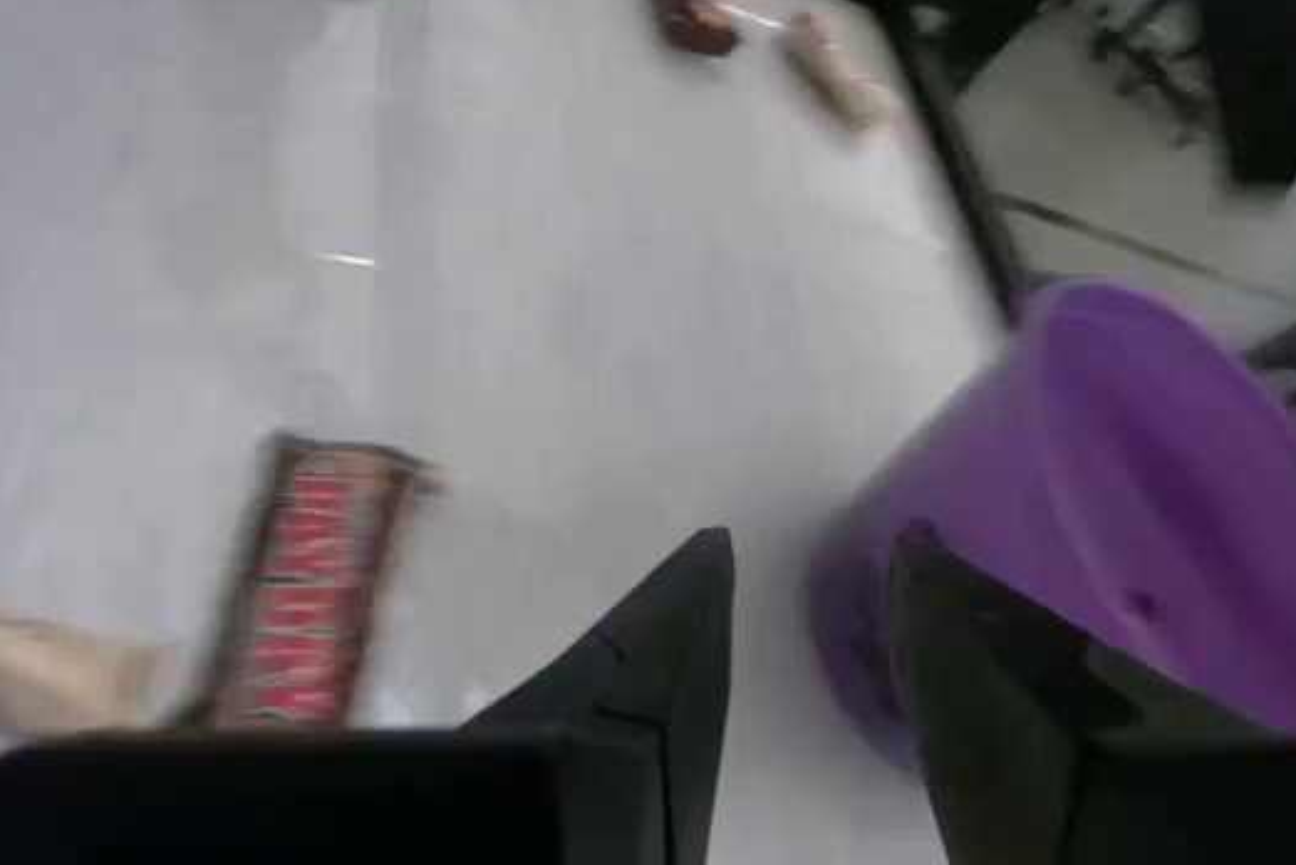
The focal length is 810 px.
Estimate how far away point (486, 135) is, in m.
0.300
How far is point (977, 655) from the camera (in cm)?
7.4
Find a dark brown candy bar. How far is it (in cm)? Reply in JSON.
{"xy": [338, 484], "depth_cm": 19.0}
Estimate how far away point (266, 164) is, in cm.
24.7
